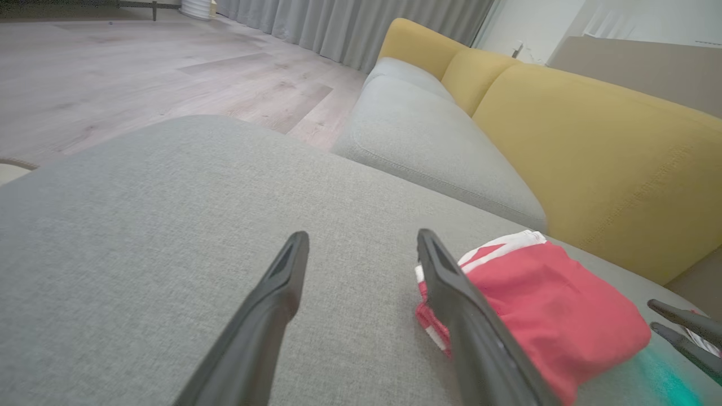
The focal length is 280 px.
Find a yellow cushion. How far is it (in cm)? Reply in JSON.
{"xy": [612, 151], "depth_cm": 61.9}
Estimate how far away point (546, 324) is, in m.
0.19
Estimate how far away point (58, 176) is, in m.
0.23
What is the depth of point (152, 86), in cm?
119.1
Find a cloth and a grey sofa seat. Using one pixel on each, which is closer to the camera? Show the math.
Cloth: at (575, 323), depth ≈ 22.0 cm
Grey sofa seat: at (412, 136), depth ≈ 69.0 cm
Compare the depths: 22.0 < 69.0
Closer: cloth
